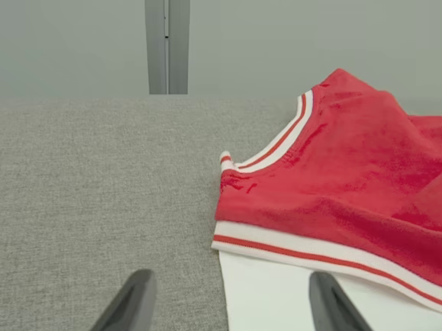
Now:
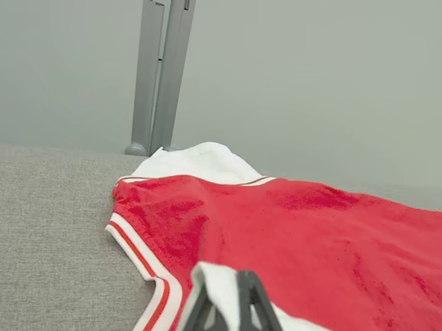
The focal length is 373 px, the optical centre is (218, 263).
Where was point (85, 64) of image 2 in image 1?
[97, 31]
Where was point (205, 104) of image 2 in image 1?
[215, 54]
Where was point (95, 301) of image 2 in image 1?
[116, 181]
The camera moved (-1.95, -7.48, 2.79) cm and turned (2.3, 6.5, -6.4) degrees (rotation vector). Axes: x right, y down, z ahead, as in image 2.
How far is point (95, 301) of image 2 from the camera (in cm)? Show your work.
Match in image 1: (116, 181)
Lens distortion: small
Corrected for the turn = (116, 181) rotated by (-2.3, -6.5, 6.4) degrees = (79, 180)
Shift in y = 180 − 301 = -121 px
Pixels from centre = 180 − 263 = -83 px
Depth = (focal length × move down − pixels from centre × move ahead) ÷ shift = (373 × (-7.48) − (-83) × 2.79) ÷ (-121) = (-2790.04 − (-231.57)) ÷ (-121) = -2558.47 ÷ (-121) = 21.1 cm
